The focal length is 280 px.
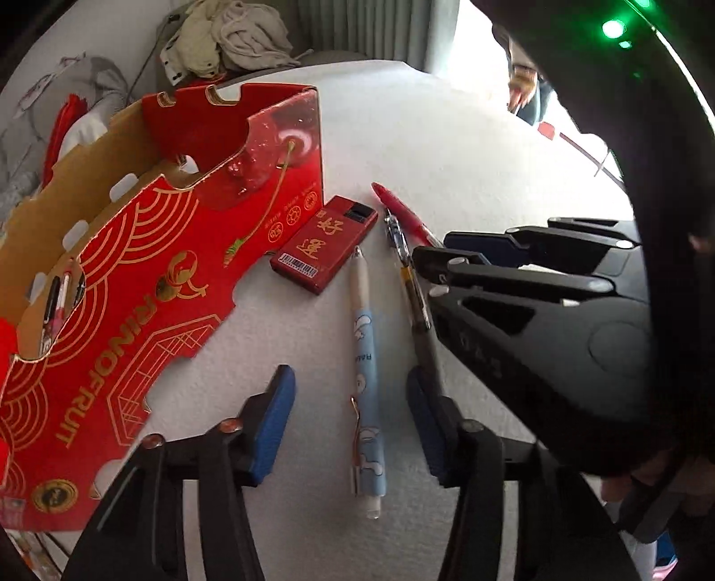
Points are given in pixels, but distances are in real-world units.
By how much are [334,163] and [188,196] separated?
16.9 centimetres

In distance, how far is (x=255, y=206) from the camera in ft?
0.404

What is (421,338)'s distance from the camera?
0.143 m

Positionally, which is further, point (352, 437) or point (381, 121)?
point (381, 121)

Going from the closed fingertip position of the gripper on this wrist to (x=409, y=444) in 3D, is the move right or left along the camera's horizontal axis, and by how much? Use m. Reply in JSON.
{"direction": "right", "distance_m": 0.029}

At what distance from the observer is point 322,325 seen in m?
0.148

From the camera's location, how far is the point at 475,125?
0.295 m

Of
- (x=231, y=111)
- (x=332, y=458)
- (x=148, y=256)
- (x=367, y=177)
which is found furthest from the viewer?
(x=367, y=177)

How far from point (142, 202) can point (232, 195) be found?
0.044 metres

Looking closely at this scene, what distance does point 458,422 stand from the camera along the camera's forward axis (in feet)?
0.251

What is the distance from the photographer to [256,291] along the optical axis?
0.158 meters

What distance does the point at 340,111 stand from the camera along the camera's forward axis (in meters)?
0.290

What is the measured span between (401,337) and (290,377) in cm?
6.5

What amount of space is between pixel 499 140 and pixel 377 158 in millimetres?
199

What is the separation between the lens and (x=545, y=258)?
11.6 centimetres

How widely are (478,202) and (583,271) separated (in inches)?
5.00

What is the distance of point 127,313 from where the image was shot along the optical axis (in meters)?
0.084

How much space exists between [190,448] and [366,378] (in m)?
0.086

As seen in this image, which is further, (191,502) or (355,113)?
(355,113)

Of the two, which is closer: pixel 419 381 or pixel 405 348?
pixel 419 381

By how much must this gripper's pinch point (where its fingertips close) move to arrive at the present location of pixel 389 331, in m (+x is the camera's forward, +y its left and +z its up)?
(0.017, -0.021, 0.020)

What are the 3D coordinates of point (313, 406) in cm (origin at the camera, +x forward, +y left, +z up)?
(12.7, 1.8, -4.9)

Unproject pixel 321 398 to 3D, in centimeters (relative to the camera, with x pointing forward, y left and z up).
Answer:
(12.9, 1.4, -4.6)

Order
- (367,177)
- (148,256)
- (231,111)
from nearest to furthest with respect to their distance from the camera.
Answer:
1. (148,256)
2. (231,111)
3. (367,177)

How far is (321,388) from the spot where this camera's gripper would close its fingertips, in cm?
1.5

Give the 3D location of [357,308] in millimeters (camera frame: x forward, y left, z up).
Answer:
(149, -4, -2)

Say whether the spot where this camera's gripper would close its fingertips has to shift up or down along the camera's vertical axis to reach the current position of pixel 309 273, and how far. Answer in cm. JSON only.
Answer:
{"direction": "up", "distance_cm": 5.3}
